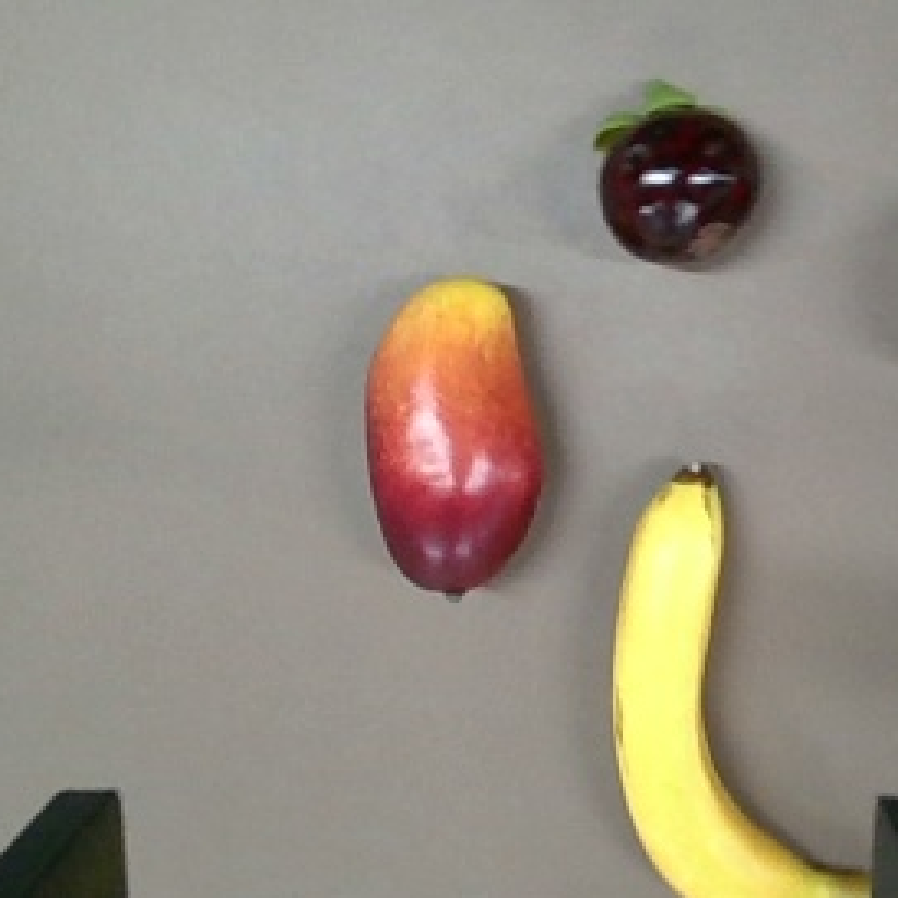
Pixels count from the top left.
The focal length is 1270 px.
Would a finger opening of 40mm be too small for the small dark purple fruit at pixel 680,178? Answer in JSON. -> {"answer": true}
In which direction, left or right, would the banana need to slide to be horizontally centred in this wrist-camera image? Answer in JSON. -> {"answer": "left"}
If someone slid the banana over to the small dark purple fruit at pixel 680,178, would it travel up or down in the frame? Answer in JSON. -> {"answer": "up"}
